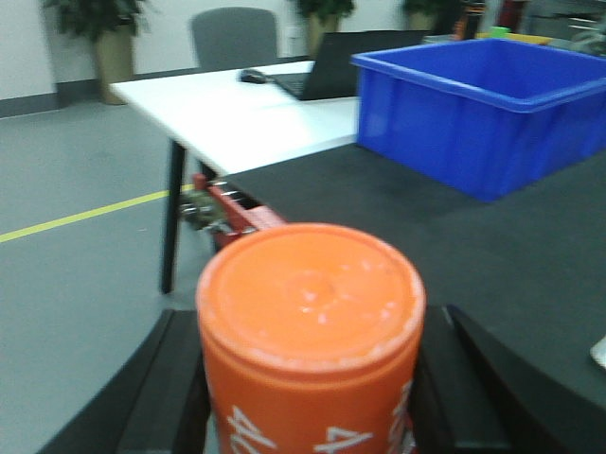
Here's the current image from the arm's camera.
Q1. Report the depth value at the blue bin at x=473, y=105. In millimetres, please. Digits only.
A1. 740

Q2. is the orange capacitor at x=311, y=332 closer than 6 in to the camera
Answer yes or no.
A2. yes

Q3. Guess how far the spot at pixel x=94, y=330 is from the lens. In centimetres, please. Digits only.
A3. 185.3

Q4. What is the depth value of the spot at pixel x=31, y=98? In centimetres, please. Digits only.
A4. 401.0

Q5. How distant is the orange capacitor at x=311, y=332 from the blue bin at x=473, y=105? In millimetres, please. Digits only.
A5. 731

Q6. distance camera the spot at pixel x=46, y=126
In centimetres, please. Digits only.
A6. 380.7

